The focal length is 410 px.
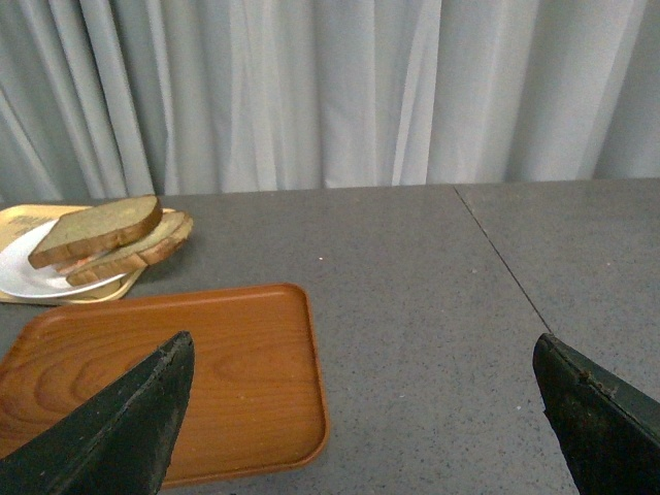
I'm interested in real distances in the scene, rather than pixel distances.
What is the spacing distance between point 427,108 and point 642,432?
2.073 ft

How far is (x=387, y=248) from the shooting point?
1.859 feet

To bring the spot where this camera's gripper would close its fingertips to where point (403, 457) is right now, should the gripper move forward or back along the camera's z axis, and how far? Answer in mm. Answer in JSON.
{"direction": "forward", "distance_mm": 220}

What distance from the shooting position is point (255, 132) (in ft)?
2.157

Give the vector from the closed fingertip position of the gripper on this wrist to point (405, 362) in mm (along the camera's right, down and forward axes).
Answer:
(65, 85, 299)

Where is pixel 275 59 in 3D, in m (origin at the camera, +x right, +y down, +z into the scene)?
(-0.081, -0.288, 0.610)

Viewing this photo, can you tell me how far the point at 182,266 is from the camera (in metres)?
0.537

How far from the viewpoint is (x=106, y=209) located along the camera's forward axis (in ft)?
1.699

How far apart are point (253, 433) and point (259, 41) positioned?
1.696 ft

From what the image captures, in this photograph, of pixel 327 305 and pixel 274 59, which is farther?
pixel 274 59

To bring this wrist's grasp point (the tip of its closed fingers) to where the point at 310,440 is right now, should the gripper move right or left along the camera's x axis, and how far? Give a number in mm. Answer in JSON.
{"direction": "left", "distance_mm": 24}

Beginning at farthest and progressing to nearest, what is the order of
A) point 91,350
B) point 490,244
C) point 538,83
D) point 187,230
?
point 538,83
point 490,244
point 187,230
point 91,350

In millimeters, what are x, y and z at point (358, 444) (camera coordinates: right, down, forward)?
(22, 155, 329)

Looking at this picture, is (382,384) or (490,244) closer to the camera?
(382,384)

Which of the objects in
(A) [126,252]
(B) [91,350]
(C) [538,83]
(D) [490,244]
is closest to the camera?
(B) [91,350]

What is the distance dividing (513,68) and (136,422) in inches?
28.68

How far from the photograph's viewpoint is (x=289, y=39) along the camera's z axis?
60.8 cm

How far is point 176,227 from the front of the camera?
19.51 inches

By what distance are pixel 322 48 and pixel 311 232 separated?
270 mm

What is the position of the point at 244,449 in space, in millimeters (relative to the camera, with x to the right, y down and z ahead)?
(-68, 156, 324)

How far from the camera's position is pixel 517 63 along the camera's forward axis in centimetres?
64.1

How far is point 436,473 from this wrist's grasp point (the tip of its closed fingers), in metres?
0.266

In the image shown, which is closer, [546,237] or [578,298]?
[578,298]

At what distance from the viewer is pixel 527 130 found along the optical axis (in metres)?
0.711

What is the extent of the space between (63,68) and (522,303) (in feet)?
2.300

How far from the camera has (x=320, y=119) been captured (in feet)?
2.186

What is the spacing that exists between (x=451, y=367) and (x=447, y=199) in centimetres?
36.3
